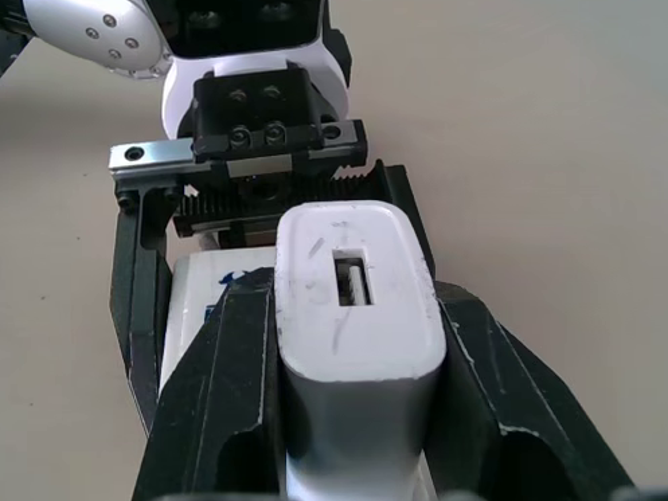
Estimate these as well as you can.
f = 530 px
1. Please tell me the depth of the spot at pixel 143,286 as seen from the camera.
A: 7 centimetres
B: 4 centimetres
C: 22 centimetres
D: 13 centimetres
D: 13 centimetres
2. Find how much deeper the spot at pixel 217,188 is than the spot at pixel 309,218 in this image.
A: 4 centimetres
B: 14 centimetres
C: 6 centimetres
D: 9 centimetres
C: 6 centimetres
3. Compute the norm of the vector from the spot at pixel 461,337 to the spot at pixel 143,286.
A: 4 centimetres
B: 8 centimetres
B: 8 centimetres
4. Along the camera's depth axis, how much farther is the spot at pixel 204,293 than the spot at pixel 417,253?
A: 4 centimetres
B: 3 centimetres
A: 4 centimetres
